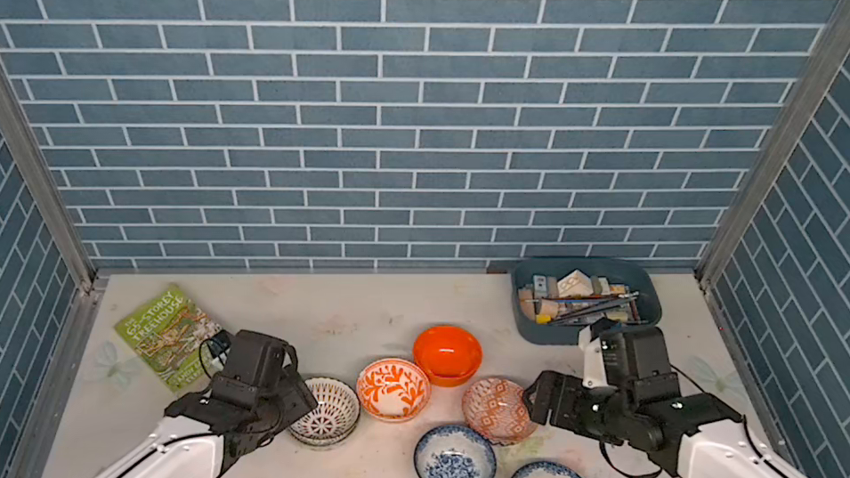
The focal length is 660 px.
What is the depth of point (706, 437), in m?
0.588
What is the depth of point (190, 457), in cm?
57.8
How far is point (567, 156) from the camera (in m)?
1.077
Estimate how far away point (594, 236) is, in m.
1.210
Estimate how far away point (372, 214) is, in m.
1.163
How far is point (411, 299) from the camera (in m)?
1.193
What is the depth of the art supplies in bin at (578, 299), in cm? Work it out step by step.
Real size ≈ 21.8 cm
Opposite edges: (518, 299), (639, 299)
Apparent size = 639 - 518 = 121 px
Distance from the camera = focal length * real size / apparent size = 660 * 21.8 / 121 = 118.9 cm
